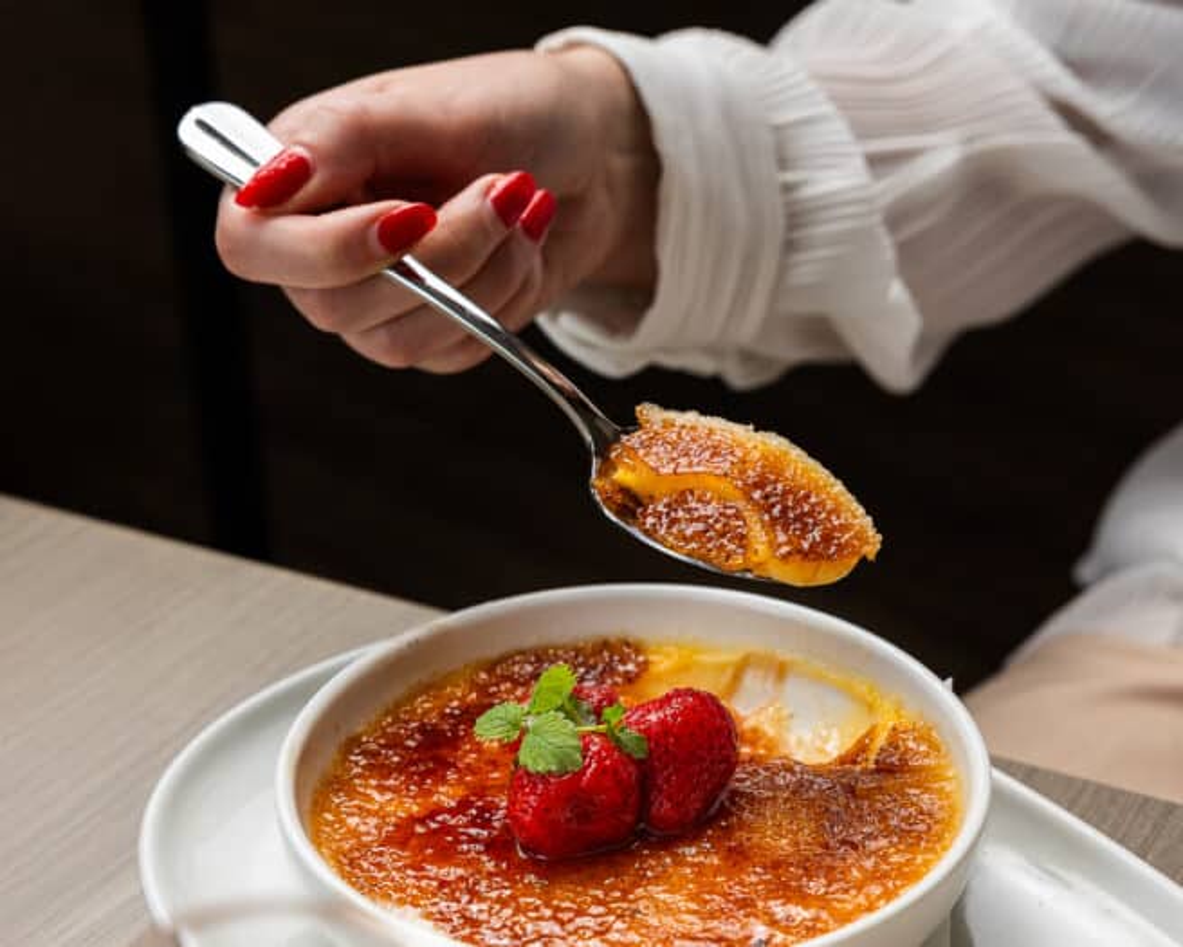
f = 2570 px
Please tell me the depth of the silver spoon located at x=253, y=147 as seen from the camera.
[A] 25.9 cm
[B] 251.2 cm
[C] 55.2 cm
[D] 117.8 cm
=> [C]
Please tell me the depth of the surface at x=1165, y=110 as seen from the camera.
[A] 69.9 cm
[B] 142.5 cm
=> [A]
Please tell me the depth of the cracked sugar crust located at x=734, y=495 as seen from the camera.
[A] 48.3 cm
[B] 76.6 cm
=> [A]
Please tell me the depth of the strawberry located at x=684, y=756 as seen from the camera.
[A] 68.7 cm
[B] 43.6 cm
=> [B]
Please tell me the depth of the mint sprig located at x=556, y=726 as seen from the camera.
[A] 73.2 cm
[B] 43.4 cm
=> [B]
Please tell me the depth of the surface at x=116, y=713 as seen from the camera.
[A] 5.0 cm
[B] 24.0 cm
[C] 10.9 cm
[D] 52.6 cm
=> [D]
